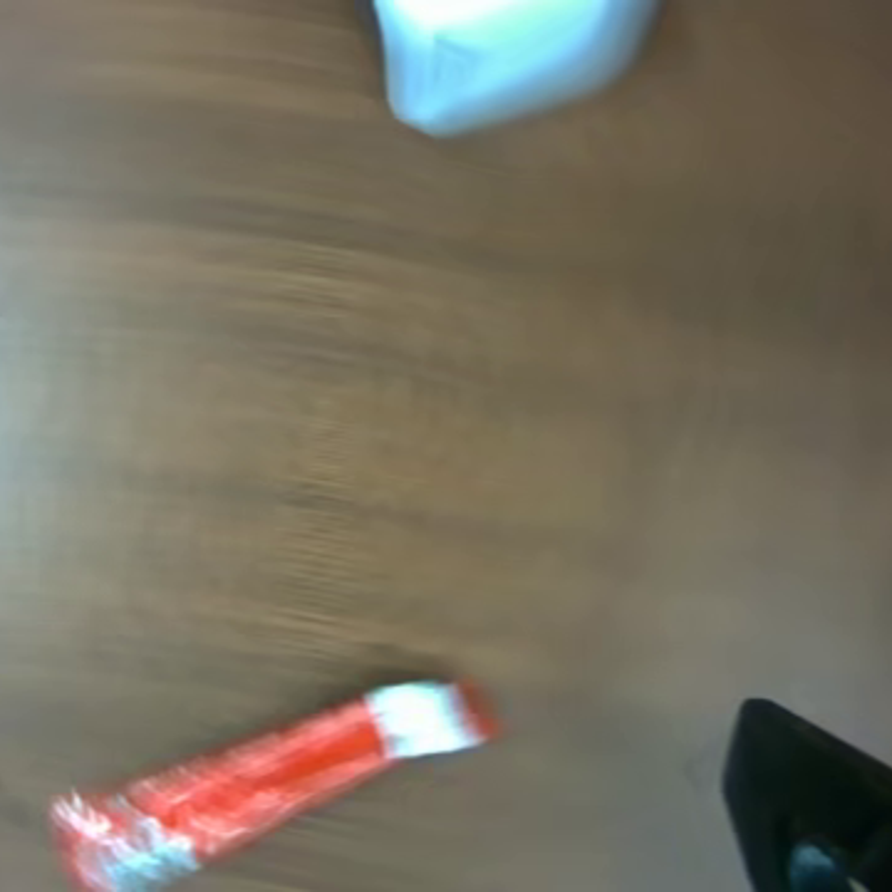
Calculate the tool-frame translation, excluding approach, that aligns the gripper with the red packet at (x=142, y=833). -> Left: 7.3 centimeters, then down: 17.0 centimeters
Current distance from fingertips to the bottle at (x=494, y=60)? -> Approximately 26.2 centimeters
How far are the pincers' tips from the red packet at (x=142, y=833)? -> Approximately 22.4 centimeters
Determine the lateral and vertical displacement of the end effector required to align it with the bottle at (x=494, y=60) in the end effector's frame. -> Right: 5.1 centimeters, then up: 7.7 centimeters
